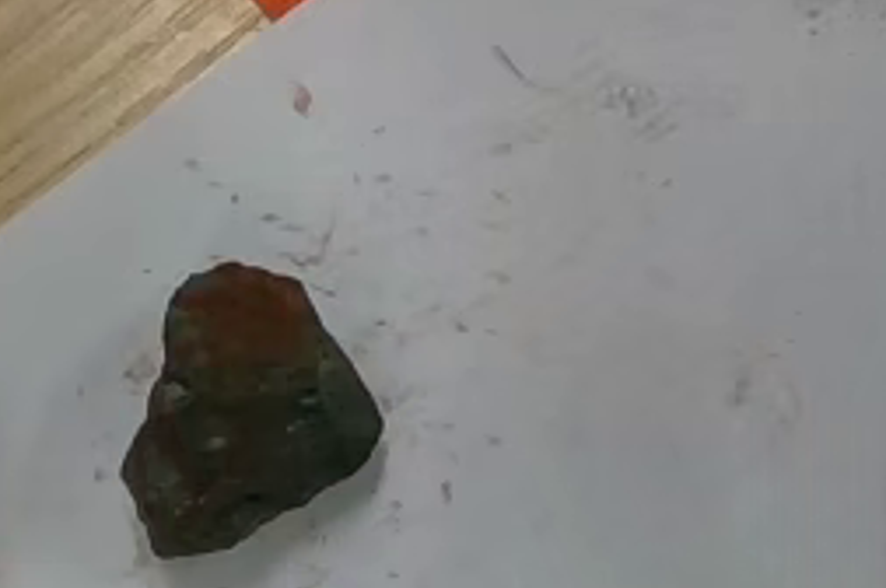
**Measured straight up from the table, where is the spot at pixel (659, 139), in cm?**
It's 0.0cm up.

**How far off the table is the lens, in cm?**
It's 14.6cm up.

